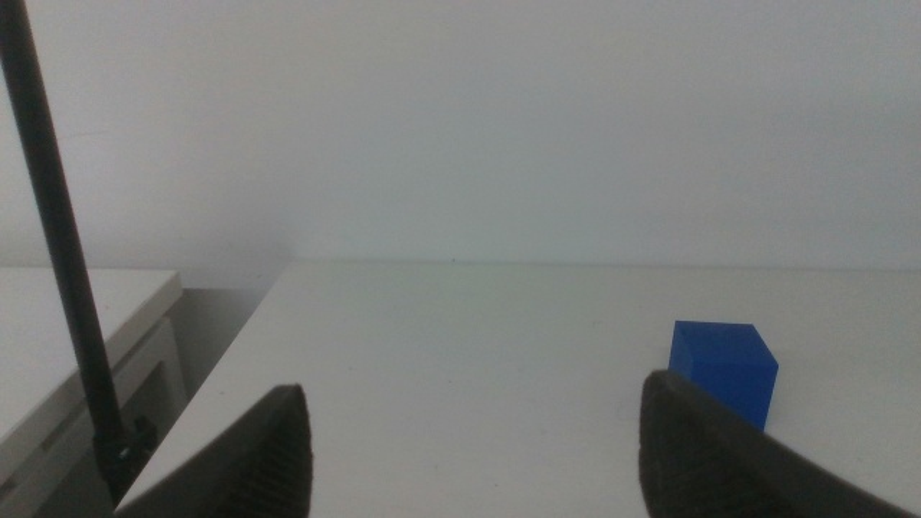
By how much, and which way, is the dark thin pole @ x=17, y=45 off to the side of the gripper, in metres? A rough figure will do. 0.27 m to the left
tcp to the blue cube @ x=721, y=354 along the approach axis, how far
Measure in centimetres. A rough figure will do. 24 cm
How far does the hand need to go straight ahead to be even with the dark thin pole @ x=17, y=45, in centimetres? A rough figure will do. 31 cm
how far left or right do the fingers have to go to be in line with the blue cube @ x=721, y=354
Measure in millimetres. 154 mm to the right
